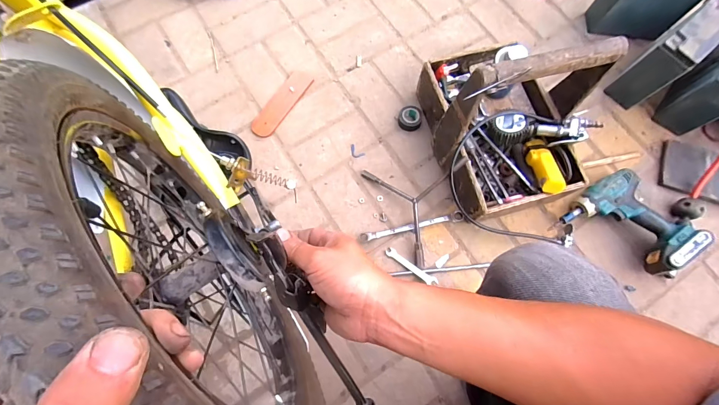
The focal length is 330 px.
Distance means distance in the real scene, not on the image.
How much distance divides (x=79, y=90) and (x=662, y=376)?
0.444 m

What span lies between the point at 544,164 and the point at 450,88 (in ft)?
0.828

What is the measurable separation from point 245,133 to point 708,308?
3.368 ft

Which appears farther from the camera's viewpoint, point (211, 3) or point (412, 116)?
point (211, 3)

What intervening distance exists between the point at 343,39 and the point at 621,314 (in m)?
0.800

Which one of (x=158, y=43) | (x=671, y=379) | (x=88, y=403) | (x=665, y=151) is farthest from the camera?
(x=158, y=43)

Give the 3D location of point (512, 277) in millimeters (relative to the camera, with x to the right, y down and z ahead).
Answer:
(143, 71, 310)

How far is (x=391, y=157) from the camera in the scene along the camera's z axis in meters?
0.750

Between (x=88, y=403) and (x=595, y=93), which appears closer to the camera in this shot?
(x=88, y=403)

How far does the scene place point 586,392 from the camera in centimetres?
22.0

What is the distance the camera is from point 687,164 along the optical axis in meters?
0.709

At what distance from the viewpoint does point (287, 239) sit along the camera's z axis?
0.976 feet

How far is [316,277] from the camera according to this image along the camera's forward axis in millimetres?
266

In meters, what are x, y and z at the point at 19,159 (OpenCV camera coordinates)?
(-0.145, -0.018, 0.141)

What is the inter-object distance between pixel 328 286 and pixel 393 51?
2.374 feet

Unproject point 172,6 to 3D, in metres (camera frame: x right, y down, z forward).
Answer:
(-0.484, -0.507, 0.854)

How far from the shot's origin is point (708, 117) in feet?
2.215

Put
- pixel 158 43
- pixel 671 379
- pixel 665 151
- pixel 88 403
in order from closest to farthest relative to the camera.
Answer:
pixel 88 403 → pixel 671 379 → pixel 665 151 → pixel 158 43

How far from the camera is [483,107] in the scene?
70.8 cm

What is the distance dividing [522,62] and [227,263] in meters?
0.482

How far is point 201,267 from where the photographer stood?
301 mm

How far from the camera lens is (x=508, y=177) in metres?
0.703
